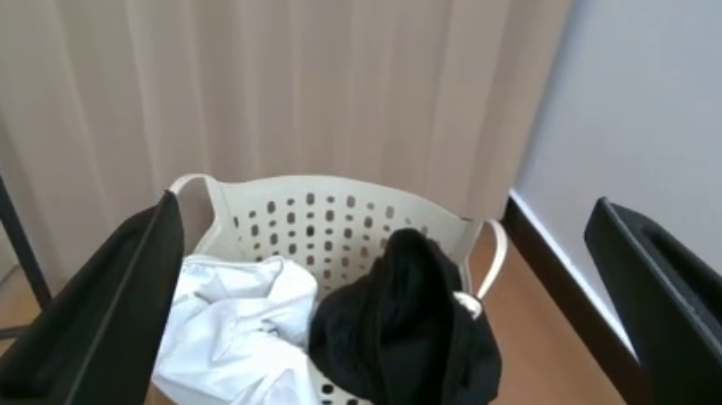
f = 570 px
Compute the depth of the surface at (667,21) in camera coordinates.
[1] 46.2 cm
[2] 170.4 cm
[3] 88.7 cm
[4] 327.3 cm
3
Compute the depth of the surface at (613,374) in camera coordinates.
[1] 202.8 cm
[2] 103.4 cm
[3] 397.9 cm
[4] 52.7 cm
2
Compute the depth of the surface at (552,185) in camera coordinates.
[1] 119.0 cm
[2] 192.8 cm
1
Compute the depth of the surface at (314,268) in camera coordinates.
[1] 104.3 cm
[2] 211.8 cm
1
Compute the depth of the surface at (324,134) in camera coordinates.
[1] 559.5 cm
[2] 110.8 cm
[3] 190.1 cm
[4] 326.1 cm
2
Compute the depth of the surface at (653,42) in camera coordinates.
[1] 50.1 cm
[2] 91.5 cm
2
